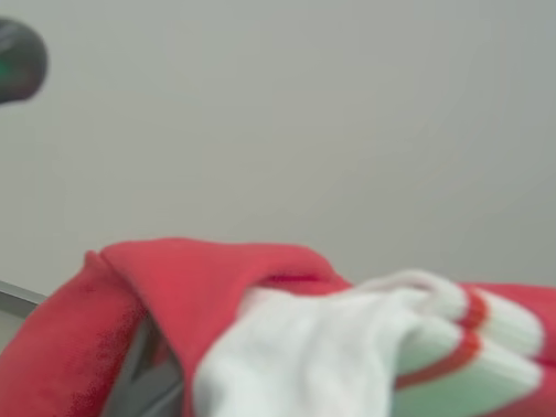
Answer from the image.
Point (345, 244) has a depth from the camera of 601 mm.
Between point (489, 156) and point (192, 168), the one lying at greater depth is point (192, 168).
Point (210, 199) has a depth from the camera of 623 mm.
A string stretched from point (438, 22) to point (489, 156) would measure 128 mm.
The distance from the camera to point (438, 22) comes out to 501 mm.
